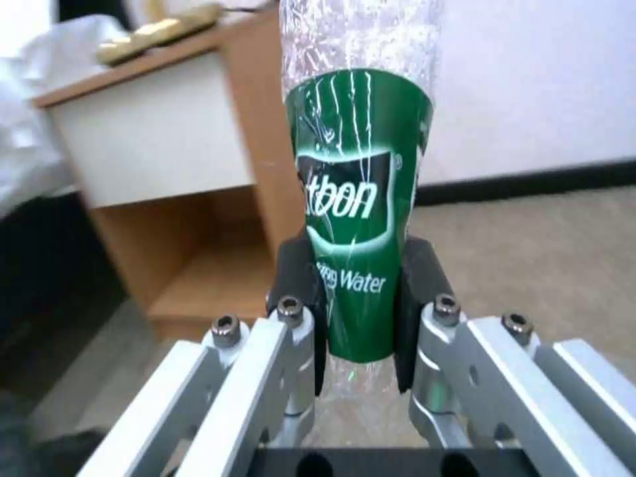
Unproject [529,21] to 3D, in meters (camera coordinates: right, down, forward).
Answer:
(0.420, -0.322, 0.634)

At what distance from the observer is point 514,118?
0.712 metres

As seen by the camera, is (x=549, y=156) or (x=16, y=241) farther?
(x=549, y=156)

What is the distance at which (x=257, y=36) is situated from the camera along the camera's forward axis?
1.629 feet

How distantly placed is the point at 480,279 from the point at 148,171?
636 mm

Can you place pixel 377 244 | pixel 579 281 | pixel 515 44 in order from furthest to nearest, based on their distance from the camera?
1. pixel 515 44
2. pixel 579 281
3. pixel 377 244

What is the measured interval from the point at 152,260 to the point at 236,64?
0.458 metres

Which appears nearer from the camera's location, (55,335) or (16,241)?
(16,241)

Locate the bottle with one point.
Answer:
(358,198)

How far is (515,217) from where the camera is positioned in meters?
0.739

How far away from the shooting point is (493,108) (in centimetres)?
71.5

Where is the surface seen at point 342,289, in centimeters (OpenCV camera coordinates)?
(0.7, 1.2, 9.9)

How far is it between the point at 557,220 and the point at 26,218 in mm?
1084

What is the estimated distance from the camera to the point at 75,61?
0.705 meters

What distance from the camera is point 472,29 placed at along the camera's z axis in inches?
26.29

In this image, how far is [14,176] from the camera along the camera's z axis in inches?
20.38

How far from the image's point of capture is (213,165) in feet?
1.620

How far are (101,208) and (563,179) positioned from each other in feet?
3.261
